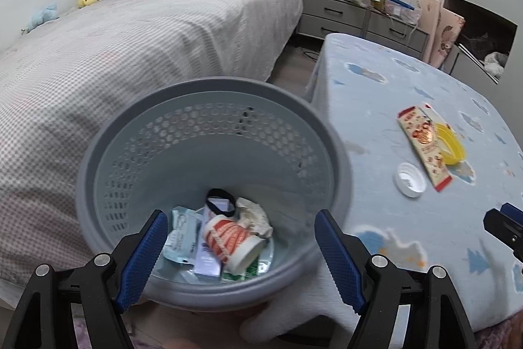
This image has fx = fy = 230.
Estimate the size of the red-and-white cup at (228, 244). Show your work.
True size ≈ 8.7 cm
Edge pixels: (204, 230), (254, 260)
Apparent size = √((254 − 204)² + (260 − 230)²) = 58 px
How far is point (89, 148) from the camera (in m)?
0.201
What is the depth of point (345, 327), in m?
0.120
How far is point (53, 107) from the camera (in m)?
0.195
